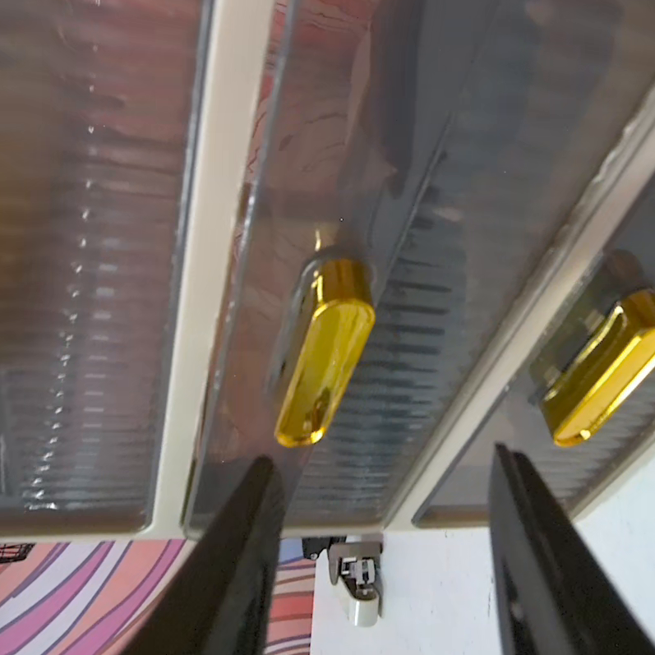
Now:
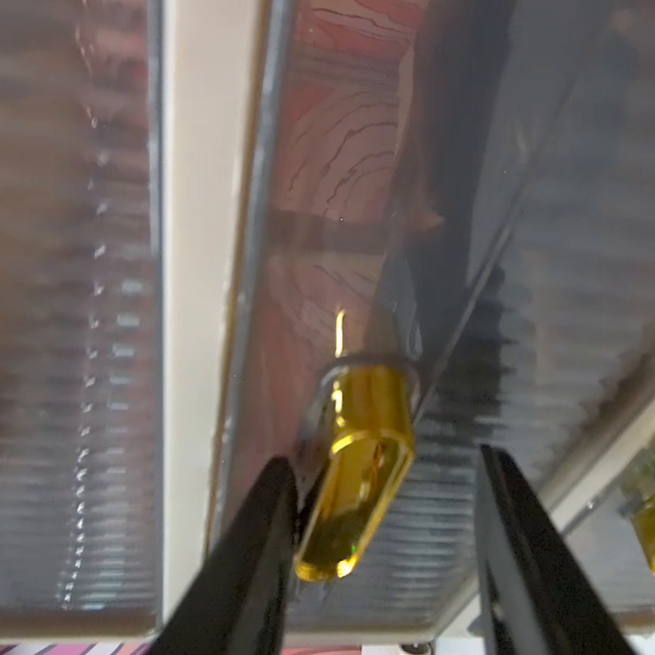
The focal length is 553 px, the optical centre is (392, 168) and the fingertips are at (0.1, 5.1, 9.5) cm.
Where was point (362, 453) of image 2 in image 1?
[335, 323]
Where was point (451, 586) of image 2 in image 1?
[399, 474]
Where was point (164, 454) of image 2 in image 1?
[175, 339]
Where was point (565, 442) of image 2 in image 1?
[488, 331]
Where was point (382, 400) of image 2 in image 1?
[350, 282]
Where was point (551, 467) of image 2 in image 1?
[478, 353]
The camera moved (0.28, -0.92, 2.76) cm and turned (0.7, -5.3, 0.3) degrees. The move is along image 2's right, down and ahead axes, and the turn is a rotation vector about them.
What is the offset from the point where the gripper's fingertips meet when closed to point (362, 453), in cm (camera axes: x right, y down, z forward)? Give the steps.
Same point in image 1: (335, 323)
Lens distortion: small
With the camera's turn undone = (335, 323) rotated by (-0.7, 5.3, -0.3) degrees = (387, 330)
Shift in y = 330 − 453 = -123 px
Pixels from centre = 330 − 168 = 162 px
Depth = (focal length × move down − pixels from centre × move ahead) / shift = (553 × (-0.92) − 162 × 2.76) / (-123) = (-508.76 − 447.12) / (-123) = -955.88 / (-123) = 7.8 cm
Right of the camera ≈ -0.4 cm
Down from the camera ≈ 3.7 cm
Offset = (right, down, depth) − fingertips = (-0.4, 3.7, 7.8) − (0.1, 5.1, 9.5) = (-0.5, -1.4, -1.7) cm
Would closing now pinch that exact spot? no
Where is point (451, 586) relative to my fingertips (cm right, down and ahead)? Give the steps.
Same point in image 1: (399, 474)
Lens distortion: small
With the camera's turn undone = (399, 474) rotated by (-0.7, 5.3, -0.3) degrees = (452, 484)
Shift in y = 484 − 586 = -102 px
Pixels from centre = 484 − 168 = 316 px
Depth = (focal length × move down − pixels from centre × move ahead) / shift = (553 × (-0.92) − 316 × 2.76) / (-102) = (-508.76 − 872.16) / (-102) = -1380.92 / (-102) = 13.5 cm
Right of the camera ≈ 1.5 cm
Down from the camera ≈ 9.5 cm
Offset = (right, down, depth) − fingertips = (1.5, 9.5, 13.5) − (0.1, 5.1, 9.5) = (1.4, 4.4, 4.0) cm
Would closing now pinch that exact spot? no
